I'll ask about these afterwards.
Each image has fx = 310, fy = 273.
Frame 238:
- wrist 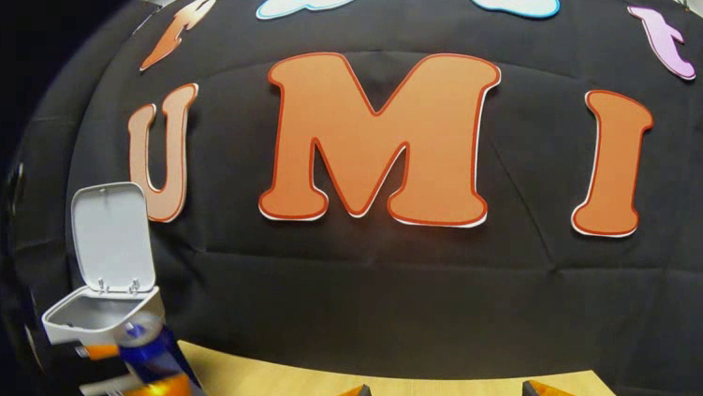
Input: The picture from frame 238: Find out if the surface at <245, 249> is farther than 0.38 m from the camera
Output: yep
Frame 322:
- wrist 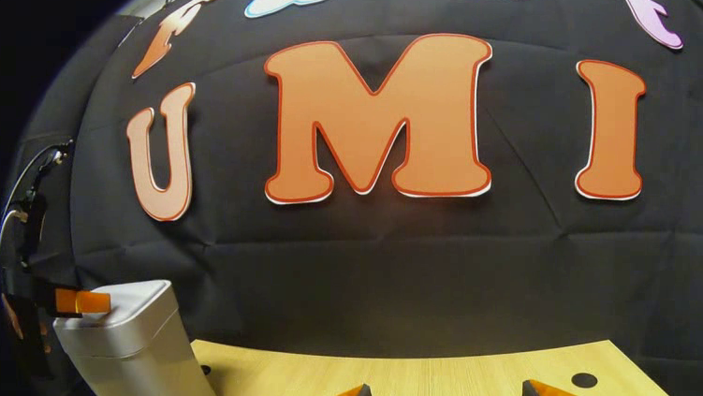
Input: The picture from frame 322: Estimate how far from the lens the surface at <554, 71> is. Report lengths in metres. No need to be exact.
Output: approx. 0.40 m
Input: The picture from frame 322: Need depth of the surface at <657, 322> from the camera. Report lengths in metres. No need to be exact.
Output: approx. 0.38 m
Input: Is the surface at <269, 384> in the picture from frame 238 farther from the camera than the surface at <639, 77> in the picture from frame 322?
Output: yep
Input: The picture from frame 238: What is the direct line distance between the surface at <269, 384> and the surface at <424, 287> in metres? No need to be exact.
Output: approx. 0.44 m
